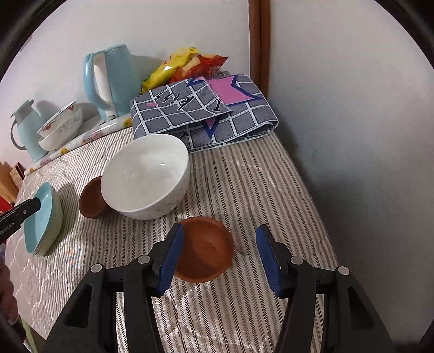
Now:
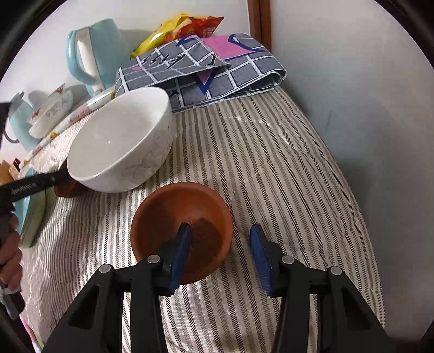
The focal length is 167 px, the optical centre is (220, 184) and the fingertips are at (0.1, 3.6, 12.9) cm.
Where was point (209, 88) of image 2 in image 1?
[214, 133]
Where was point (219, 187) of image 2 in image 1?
[223, 219]
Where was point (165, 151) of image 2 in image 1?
[184, 192]
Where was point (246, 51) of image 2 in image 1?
[246, 97]
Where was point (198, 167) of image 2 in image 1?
[207, 203]
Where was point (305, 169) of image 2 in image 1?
[285, 206]
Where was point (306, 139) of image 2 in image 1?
[289, 181]
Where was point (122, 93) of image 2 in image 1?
[143, 134]
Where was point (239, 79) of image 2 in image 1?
[239, 127]
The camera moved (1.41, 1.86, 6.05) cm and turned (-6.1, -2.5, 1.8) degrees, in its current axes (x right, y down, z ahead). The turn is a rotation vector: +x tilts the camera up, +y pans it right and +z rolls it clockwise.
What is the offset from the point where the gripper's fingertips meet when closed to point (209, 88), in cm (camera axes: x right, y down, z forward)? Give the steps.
In image 1: (214, 133)
Lens distortion: too large to triangulate
Estimated depth: about 21.0 cm
Right of the camera: about -1.6 cm
Down from the camera: about -13.7 cm
From the fingertips = (right, down, depth) - fingertips = (-1.6, -13.7, 21.0) - (0.1, 3.6, 12.9) = (-1.7, -17.3, 8.1) cm
Would closing now pinch that exact spot? no
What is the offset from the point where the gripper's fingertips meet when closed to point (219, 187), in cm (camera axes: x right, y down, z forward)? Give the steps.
In image 1: (223, 219)
Lens distortion: small
With the camera's turn undone = (223, 219) rotated by (6.1, 2.5, -1.8) degrees = (231, 201)
Shift in y = 201 - 187 = 14 px
Pixels from centre = 201 - 184 = 17 px
Depth = (focal length * move down - pixels from centre * move ahead) / shift = (167 * 1.86 - 17 * 6.05) / 14 = (310.62 - 102.85) / 14 = 207.77 / 14 = 14.8 cm
Right of the camera = (x - centre x) * depth / focal length = (219 - 220) * 14.8 / 167 = -0.1 cm
Down from the camera = (y - centre y) * depth / focal length = (187 - 184) * 14.8 / 167 = 0.3 cm
From the fingertips = (right, down, depth) - fingertips = (-0.1, 0.3, 14.8) - (0.1, 3.6, 12.9) = (-0.2, -3.3, 1.9) cm
Would closing now pinch that exact spot? no
